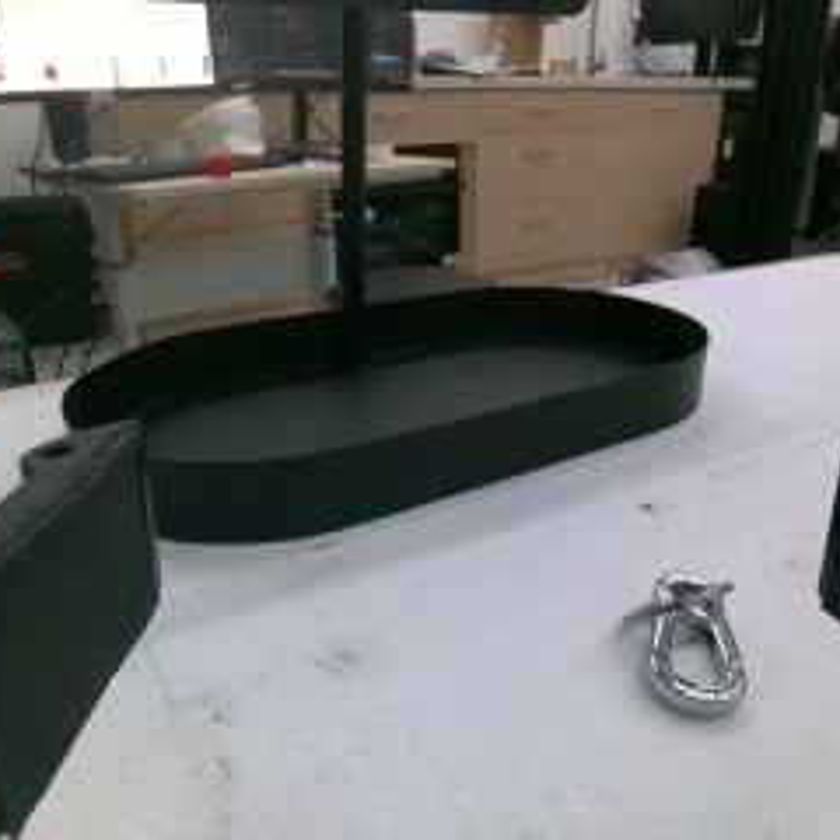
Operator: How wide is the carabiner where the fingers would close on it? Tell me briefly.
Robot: 21 millimeters, roughly.
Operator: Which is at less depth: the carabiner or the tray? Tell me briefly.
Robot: The carabiner, it seems.
